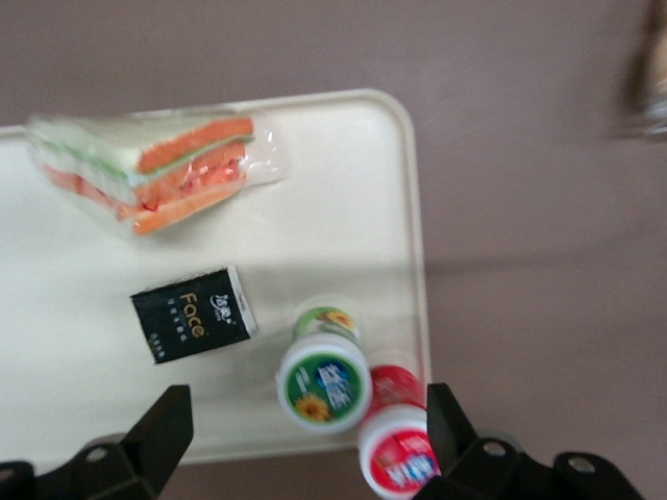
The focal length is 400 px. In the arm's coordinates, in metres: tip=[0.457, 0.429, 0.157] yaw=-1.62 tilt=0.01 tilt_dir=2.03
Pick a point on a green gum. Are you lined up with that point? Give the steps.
Green gum: at (324, 381)
Spot straight below the gripper: (328, 293)
Offset right in the image ≈ 0.000 m
Offset up in the image ≈ -0.033 m
Image right, in the arm's axes = (cos(yaw), sin(yaw)) = (cos(-1.62), sin(-1.62)) = (-0.049, -0.999)
Image up, in the arm's axes = (-sin(yaw), cos(yaw)) = (0.999, -0.049)
Move = offset right × image right + offset up × image up = 0.000 × (-0.049, -0.999) + (-0.033) × (0.999, -0.049) = (-0.033, 0.002) m
New position = tip + move = (0.457, 0.429) + (-0.033, 0.002) = (0.424, 0.431) m
Distance to move = √((-0.033)² + 0.002²) = 0.033 m
Lined up (within 0.02 m)? 0.033 ≥ 0.02, so no
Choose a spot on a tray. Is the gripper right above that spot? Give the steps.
Tray: at (344, 186)
Spot straight below the gripper: (328, 293)
Offset right in the image ≈ 0.013 m
Offset up in the image ≈ 0.080 m
Image right, in the arm's axes = (cos(yaw), sin(yaw)) = (cos(-1.62), sin(-1.62)) = (-0.049, -0.999)
Image up, in the arm's axes = (-sin(yaw), cos(yaw)) = (0.999, -0.049)
Move = offset right × image right + offset up × image up = 0.013 × (-0.049, -0.999) + 0.080 × (0.999, -0.049) = (0.079, -0.017) m
New position = tip + move = (0.457, 0.429) + (0.079, -0.017) = (0.536, 0.412) m
Distance to move = √(0.079² + (-0.017)²) = 0.081 m
Lined up (within 0.02 m)? 0.081 ≥ 0.02, so no
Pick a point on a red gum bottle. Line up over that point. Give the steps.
Red gum bottle: at (397, 448)
Spot straight below the gripper: (328, 293)
Offset right in the image ≈ 0.042 m
Offset up in the image ≈ -0.076 m
Image right, in the arm's axes = (cos(yaw), sin(yaw)) = (cos(-1.62), sin(-1.62)) = (-0.049, -0.999)
Image up, in the arm's axes = (-sin(yaw), cos(yaw)) = (0.999, -0.049)
Move = offset right × image right + offset up × image up = 0.042 × (-0.049, -0.999) + (-0.076) × (0.999, -0.049) = (-0.078, -0.038) m
New position = tip + move = (0.457, 0.429) + (-0.078, -0.038) = (0.379, 0.391) m
Distance to move = √((-0.078)² + (-0.038)²) = 0.087 m
Lined up already (within 0.02 m)? 0.087 ≥ 0.02, so no
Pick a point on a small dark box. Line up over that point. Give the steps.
Small dark box: at (194, 313)
Spot straight below the gripper: (328, 293)
Offset right in the image ≈ -0.093 m
Offset up in the image ≈ -0.006 m
Image right, in the arm's axes = (cos(yaw), sin(yaw)) = (cos(-1.62), sin(-1.62)) = (-0.049, -0.999)
Image up, in the arm's axes = (-sin(yaw), cos(yaw)) = (0.999, -0.049)
Move = offset right × image right + offset up × image up = -0.093 × (-0.049, -0.999) + (-0.006) × (0.999, -0.049) = (-0.001, 0.093) m
New position = tip + move = (0.457, 0.429) + (-0.001, 0.093) = (0.456, 0.522) m
Distance to move = √((-0.001)² + 0.093²) = 0.093 m
Lined up already (within 0.02 m)? 0.093 ≥ 0.02, so no
